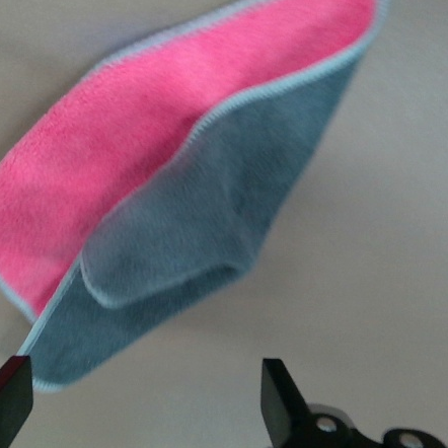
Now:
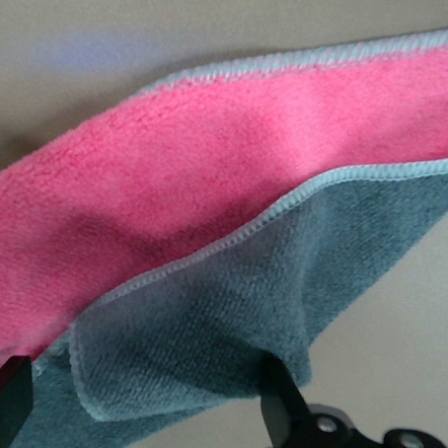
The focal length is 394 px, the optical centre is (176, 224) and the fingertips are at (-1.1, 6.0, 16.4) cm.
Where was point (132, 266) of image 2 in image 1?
[110, 196]
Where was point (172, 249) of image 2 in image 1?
[134, 180]
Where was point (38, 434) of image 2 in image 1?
[82, 328]
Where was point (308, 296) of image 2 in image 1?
[245, 197]
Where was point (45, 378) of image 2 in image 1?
[75, 286]
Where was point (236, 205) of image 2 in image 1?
[170, 140]
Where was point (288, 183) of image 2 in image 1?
[199, 116]
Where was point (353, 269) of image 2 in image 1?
[273, 169]
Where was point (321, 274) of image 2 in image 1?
[248, 179]
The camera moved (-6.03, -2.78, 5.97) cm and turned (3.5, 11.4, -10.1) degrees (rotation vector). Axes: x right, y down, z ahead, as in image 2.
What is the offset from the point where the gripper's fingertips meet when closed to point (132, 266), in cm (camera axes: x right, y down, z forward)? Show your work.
In image 1: (110, 196)
Lens distortion: small
Without the rotation = (110, 196) rotated by (-3.5, -11.4, 10.1) degrees = (31, 200)
Parallax in x = 31 − 132 = -101 px
Pixels from centre = 31 − 176 = -145 px
Depth = (focal length × move right − pixels from centre × move ahead) ÷ parallax = (394 × (-6.03) − (-145) × 5.97) ÷ (-101) = (-2375.82 − (-865.65)) ÷ (-101) = -1510.17 ÷ (-101) = 15.0 cm
Right of the camera = (x − centre x) × depth ÷ focal length = (132 − 176) × 15.0 ÷ 394 = -1.7 cm
Down from the camera = (y − centre y) × depth ÷ focal length = (266 − 224) × 15.0 ÷ 394 = 1.6 cm
Offset = (right, down, depth) − fingertips = (-1.7, 1.6, 15.0) − (-1.1, 6.0, 16.4) = (-0.6, -4.4, -1.4) cm
Would the fingertips close on that exact spot? no
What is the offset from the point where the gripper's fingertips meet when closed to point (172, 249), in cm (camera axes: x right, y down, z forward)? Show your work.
In image 1: (134, 180)
Lens distortion: small
Without the rotation = (134, 180) rotated by (-3.5, -11.4, 10.1) degrees = (59, 189)
Parallax in x = 59 − 172 = -113 px
Pixels from centre = 59 − 176 = -117 px
Depth = (focal length × move right − pixels from centre × move ahead) ÷ parallax = (394 × (-6.03) − (-117) × 5.97) ÷ (-113) = (-2375.82 − (-698.49)) ÷ (-113) = -1677.33 ÷ (-113) = 14.8 cm
Right of the camera = (x − centre x) × depth ÷ focal length = (172 − 176) × 14.8 ÷ 394 = -0.2 cm
Down from the camera = (y − centre y) × depth ÷ focal length = (249 − 224) × 14.8 ÷ 394 = 0.9 cm
Offset = (right, down, depth) − fingertips = (-0.2, 0.9, 14.8) − (-1.1, 6.0, 16.4) = (0.9, -5.1, -1.6) cm
Would the fingertips close on that exact spot? no
